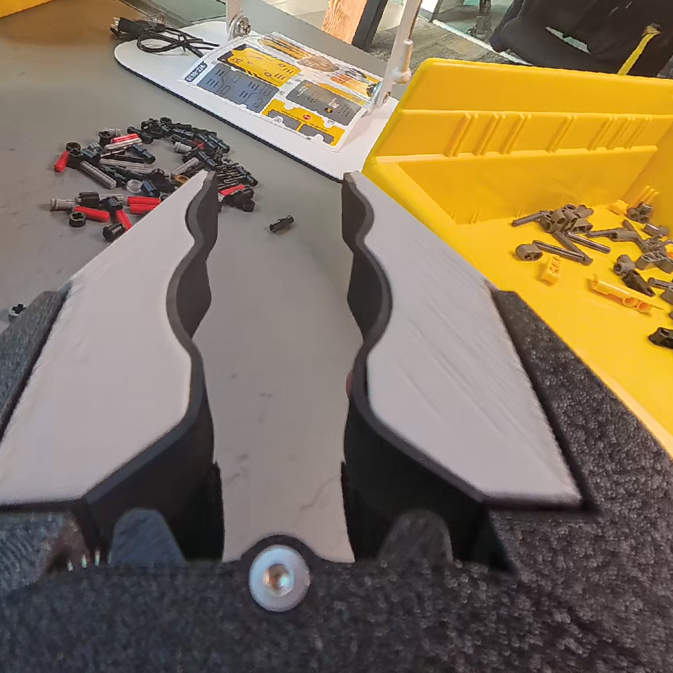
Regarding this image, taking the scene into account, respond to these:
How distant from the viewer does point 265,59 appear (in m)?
0.397

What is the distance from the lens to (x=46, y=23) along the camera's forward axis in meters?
0.348

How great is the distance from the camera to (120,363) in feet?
0.258

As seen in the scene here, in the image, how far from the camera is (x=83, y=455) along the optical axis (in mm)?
68

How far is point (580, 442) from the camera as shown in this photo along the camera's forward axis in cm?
7.6

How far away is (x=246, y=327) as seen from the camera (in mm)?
234

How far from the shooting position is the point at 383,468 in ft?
0.256

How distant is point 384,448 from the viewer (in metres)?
0.075

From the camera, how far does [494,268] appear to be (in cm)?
23.5

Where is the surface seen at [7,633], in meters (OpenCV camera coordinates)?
(-0.030, 0.025, 0.051)

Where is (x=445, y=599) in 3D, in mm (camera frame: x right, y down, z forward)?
(9, 23, 57)
